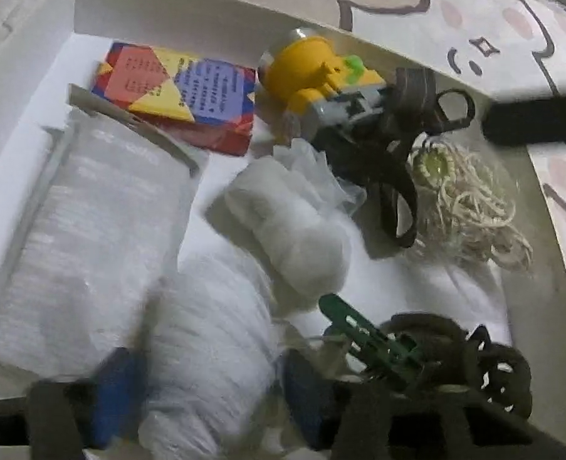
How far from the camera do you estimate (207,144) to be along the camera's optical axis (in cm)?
24.6

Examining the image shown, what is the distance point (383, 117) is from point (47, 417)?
21.6 centimetres

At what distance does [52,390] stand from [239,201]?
0.140 meters

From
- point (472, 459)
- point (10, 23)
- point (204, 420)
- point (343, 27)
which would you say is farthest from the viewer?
point (343, 27)

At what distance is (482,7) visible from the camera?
1.569 ft

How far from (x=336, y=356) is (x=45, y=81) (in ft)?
0.731

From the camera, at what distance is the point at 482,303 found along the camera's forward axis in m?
0.264

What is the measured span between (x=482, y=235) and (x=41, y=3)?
27.6 cm

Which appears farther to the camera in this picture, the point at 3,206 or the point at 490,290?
the point at 490,290

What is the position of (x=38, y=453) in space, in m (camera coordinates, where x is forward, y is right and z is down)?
(0.064, -0.040, 0.038)

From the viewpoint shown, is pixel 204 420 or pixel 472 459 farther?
pixel 204 420

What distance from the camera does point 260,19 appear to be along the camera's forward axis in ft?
0.909

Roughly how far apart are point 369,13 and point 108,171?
12.80 inches

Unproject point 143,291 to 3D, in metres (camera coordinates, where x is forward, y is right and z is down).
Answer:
(0.182, -0.056, 0.025)

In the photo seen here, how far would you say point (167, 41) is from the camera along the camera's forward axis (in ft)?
0.942

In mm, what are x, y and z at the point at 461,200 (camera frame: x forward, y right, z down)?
(252, 102, -17)

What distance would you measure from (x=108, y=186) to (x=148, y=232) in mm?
27

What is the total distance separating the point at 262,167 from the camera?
21.7cm

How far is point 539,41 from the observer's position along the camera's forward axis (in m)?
0.480

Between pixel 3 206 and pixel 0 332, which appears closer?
pixel 0 332

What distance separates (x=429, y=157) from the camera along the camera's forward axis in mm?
278

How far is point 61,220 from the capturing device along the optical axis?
6.84 inches

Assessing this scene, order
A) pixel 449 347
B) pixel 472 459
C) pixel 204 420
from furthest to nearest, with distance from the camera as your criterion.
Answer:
pixel 449 347 > pixel 204 420 > pixel 472 459
